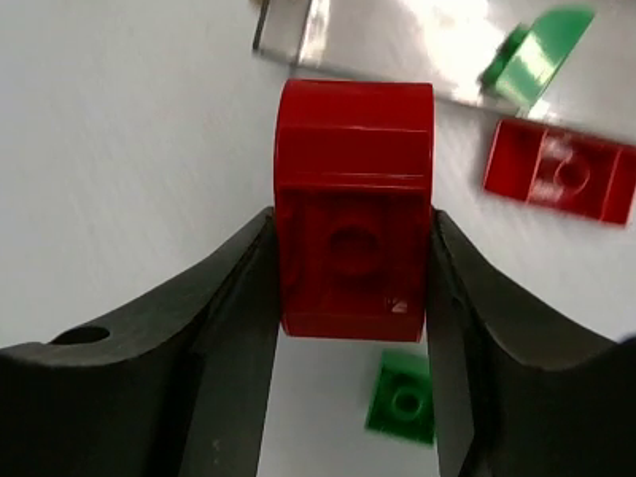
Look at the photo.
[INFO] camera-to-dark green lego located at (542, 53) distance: 10 inches
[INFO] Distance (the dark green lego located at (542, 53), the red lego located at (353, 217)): 6 inches
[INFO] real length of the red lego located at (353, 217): 2 inches
